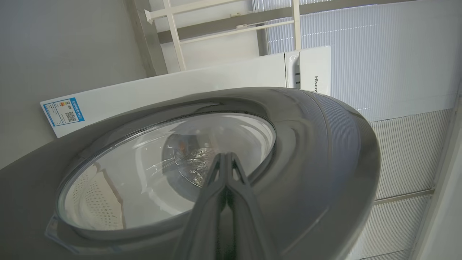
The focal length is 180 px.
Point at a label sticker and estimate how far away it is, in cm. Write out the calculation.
Pixel: (63, 110)
Opposite edges: (61, 100), (66, 124)
Apparent size = √((66 − 61)² + (124 − 100)²) = 25 px
Physical size ≈ 6.7 cm
Depth = focal length × physical size ÷ apparent size = 180 × 6.7 ÷ 25 = 48.2 cm
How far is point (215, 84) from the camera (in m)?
0.431
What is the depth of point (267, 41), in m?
0.939
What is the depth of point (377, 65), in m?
1.021
